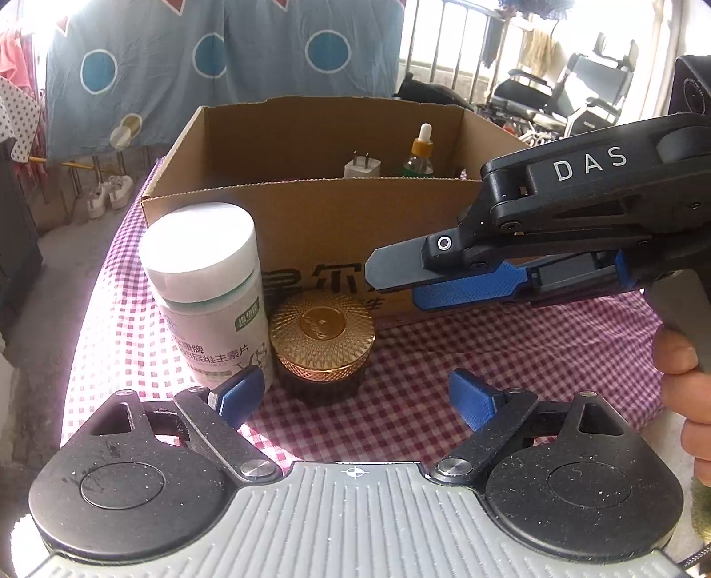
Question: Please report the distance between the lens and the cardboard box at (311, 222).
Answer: 6.4in.

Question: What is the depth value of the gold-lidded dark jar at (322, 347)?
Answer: 6.4in.

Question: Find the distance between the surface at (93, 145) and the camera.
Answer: 41.7in.

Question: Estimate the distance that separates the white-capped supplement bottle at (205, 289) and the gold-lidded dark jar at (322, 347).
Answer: 2.7in.

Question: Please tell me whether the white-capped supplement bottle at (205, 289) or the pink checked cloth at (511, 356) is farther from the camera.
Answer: The pink checked cloth.

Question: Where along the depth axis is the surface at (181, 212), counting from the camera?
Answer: 5.0in.

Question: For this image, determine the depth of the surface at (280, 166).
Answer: 13.1in.

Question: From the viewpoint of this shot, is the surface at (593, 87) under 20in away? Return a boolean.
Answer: False

